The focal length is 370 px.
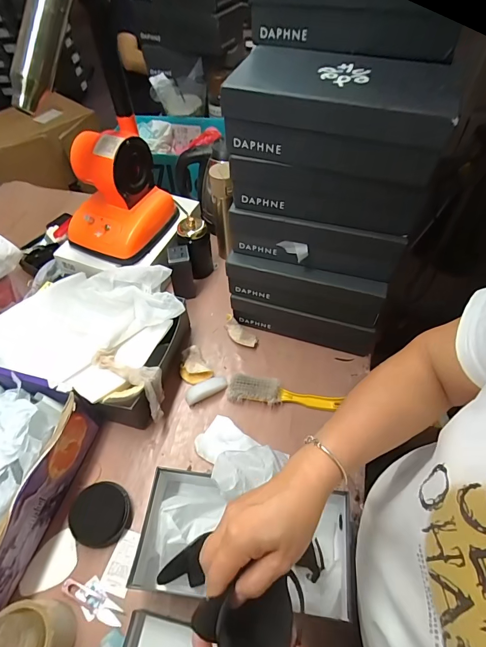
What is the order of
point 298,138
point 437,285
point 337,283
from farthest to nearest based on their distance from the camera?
1. point 437,285
2. point 337,283
3. point 298,138

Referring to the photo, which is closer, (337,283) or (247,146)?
(247,146)

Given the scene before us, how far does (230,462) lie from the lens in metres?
0.511

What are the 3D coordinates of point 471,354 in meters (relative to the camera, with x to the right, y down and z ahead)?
(0.198, 0.027, 0.317)

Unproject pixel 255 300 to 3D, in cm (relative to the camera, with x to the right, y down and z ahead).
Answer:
(2.5, -4.7, 74.6)

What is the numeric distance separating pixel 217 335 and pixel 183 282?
0.143 meters

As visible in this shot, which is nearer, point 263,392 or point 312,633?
point 312,633

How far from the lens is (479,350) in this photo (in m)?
0.308

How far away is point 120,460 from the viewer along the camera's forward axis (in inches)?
26.41

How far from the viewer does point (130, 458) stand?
0.673 metres

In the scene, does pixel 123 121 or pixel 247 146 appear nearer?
pixel 247 146

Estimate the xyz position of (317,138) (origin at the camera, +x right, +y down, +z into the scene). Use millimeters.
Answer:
(100, -247, 489)

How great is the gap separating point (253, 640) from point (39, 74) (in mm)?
723

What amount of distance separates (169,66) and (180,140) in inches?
7.84

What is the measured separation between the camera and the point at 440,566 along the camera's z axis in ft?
0.887

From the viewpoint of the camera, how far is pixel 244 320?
0.814 meters

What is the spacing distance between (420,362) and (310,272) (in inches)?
12.37

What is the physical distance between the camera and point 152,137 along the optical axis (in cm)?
112.1

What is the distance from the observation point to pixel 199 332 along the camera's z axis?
816 millimetres

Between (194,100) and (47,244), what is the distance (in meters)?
0.607

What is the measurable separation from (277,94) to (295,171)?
10.8cm

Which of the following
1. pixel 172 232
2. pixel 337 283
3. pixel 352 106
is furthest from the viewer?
pixel 172 232

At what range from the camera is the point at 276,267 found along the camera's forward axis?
0.672 meters
